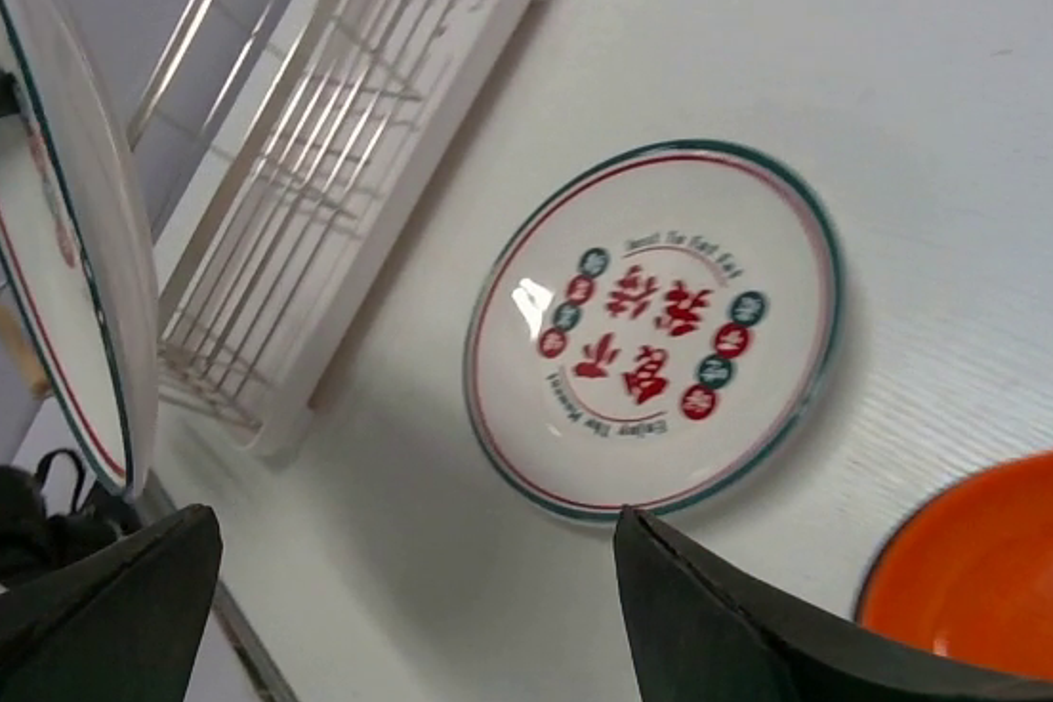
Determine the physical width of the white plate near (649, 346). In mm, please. 194 millimeters.
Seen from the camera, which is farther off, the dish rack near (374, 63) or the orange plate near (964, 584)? The dish rack.
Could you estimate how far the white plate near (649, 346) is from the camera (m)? 0.377 meters.
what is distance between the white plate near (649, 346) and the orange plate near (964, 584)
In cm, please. 17.1 centimeters.
